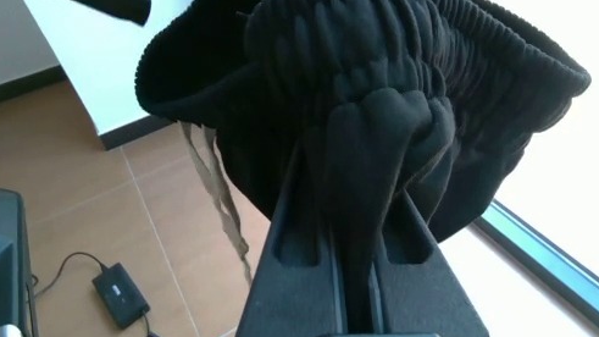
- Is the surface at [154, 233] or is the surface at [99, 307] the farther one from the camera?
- The surface at [154, 233]
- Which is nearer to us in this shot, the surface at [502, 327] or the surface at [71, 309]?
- The surface at [502, 327]
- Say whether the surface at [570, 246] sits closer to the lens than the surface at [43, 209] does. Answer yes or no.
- Yes
